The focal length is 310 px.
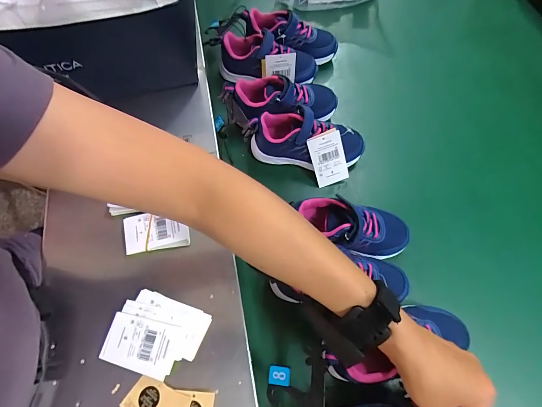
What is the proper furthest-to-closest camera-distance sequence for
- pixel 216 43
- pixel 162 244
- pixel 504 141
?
pixel 504 141, pixel 216 43, pixel 162 244

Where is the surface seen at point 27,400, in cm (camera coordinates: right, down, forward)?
(-24.6, 19.8, 30.9)

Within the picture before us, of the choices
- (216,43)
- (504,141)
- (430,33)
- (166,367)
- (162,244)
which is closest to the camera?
(166,367)

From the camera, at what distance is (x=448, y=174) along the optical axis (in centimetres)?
59.7

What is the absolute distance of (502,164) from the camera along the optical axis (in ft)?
1.88

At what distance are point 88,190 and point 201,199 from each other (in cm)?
7.2

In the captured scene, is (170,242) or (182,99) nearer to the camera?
(170,242)

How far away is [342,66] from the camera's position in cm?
56.5

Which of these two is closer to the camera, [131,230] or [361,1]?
[131,230]

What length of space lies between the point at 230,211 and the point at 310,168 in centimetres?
27.4

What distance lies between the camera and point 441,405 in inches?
9.84

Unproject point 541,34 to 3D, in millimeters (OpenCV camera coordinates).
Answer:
(545, -340, 617)

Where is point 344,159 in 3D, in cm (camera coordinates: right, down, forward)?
(11.0, -6.6, 45.9)

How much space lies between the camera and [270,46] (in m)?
0.51

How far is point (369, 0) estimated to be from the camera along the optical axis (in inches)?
24.18

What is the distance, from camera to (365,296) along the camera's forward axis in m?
0.25

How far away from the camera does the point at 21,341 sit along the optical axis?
0.27 m

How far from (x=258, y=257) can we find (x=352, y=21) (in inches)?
23.54

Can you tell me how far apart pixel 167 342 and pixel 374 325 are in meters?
0.23

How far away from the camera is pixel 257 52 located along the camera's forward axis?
492 millimetres

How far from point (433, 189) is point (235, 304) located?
51.3 cm

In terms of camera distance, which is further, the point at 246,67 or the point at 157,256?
the point at 157,256

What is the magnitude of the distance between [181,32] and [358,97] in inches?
12.57
